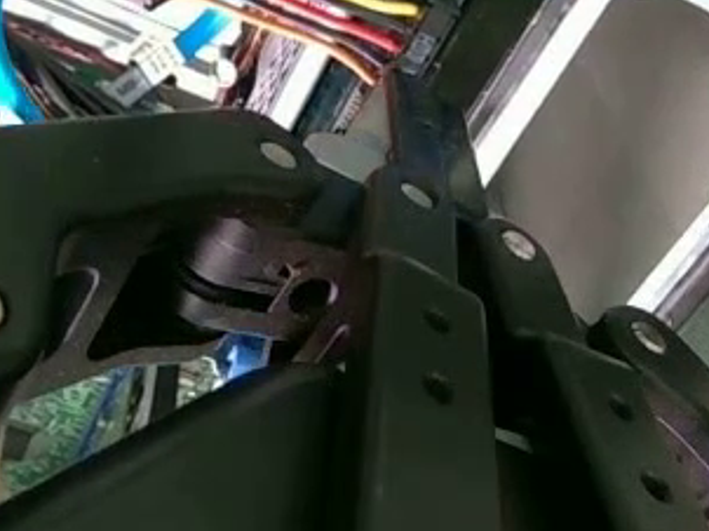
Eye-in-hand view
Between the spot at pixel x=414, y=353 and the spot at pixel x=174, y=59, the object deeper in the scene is the spot at pixel x=174, y=59.
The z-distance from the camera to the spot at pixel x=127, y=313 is 4.3 inches.
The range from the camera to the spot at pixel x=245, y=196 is 4.1 inches.
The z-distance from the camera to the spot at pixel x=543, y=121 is 12.3 inches.
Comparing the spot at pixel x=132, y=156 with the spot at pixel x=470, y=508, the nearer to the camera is the spot at pixel x=470, y=508.
